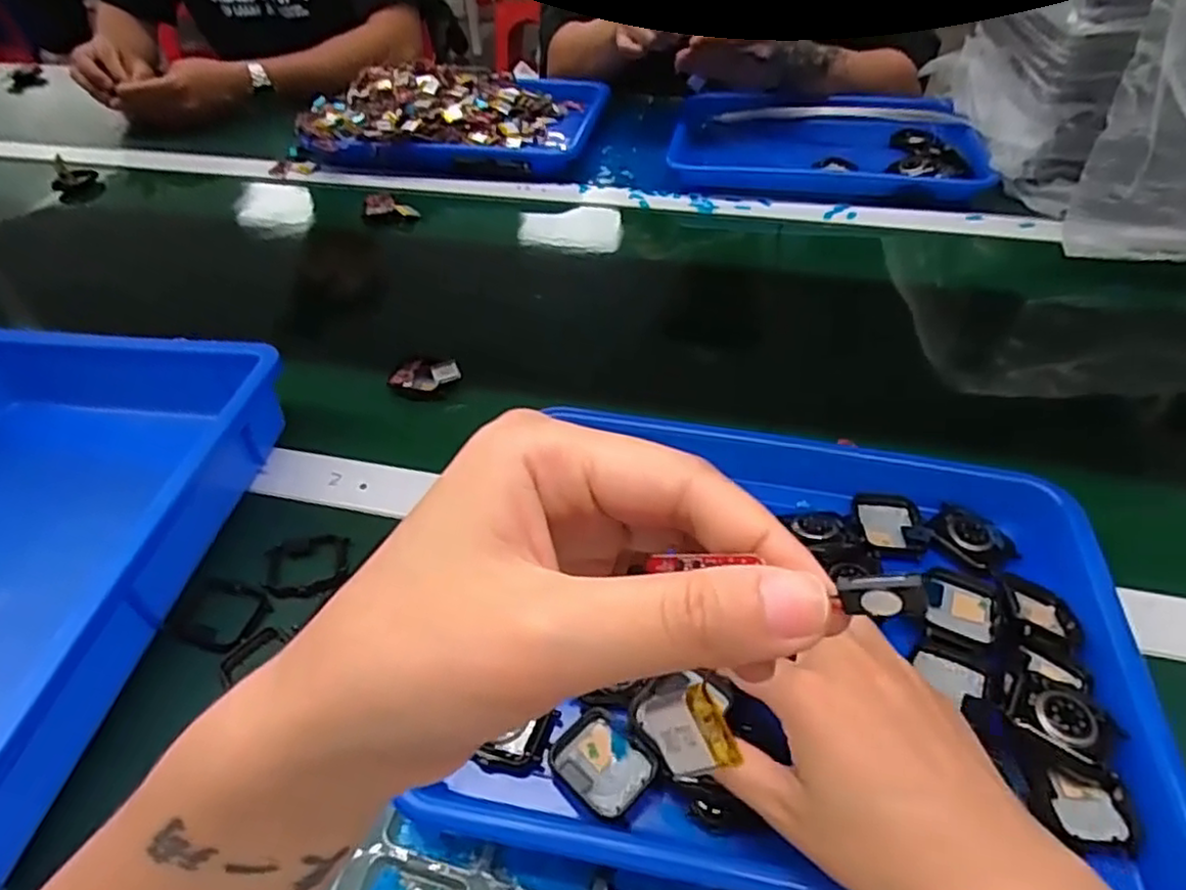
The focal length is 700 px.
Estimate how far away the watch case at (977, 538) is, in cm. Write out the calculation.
Opposite edges: (935, 514), (1006, 563)
True size ≈ 4.8 cm
Size in pixels = √((1006 - 935)² + (563 - 514)²) = 86 px
Depth = focal length × true size / size in pixels = 700 × 4.8 / 86 = 39.1 cm
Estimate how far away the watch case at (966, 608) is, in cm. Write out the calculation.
Opposite edges: (960, 574), (960, 642)
True size ≈ 3.4 cm
Size in pixels = 642 - 574 = 68 px
Depth = focal length × true size / size in pixels = 700 × 3.4 / 68 = 35.0 cm
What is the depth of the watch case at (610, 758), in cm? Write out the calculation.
Opposite edges: (563, 733), (637, 800)
True size ≈ 4.4 cm
Size in pixels = √((637 - 563)² + (800 - 733)²) = 100 px
Depth = focal length × true size / size in pixels = 700 × 4.4 / 100 = 30.8 cm
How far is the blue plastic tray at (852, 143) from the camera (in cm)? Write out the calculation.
Opposite edges: (669, 141), (990, 154)
True size ≈ 35.7 cm
Size in pixels = √((990 - 669)² + (154 - 141)²) = 321 px
Depth = focal length × true size / size in pixels = 700 × 35.7 / 321 = 77.9 cm
